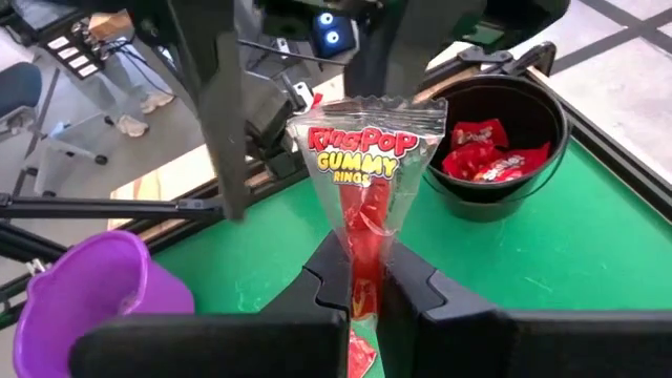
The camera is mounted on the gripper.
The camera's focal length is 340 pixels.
Is pixel (x=364, y=80) nearer the camera than pixel (x=240, y=135), or is it the reverse? Answer in a sentence.

For pixel (x=364, y=80) versus pixel (x=240, y=135), closer to the camera is pixel (x=240, y=135).

camera to pixel (x=137, y=190) distance pls
Round it. Answer in a sentence.

Along the camera's viewing axis, pixel (x=137, y=190) is 0.65 metres out.

How far is pixel (x=87, y=117) from me, looking through this camera? Round it. Answer in a sentence.

The distance from the camera to pixel (x=87, y=117) is 2.53 metres.

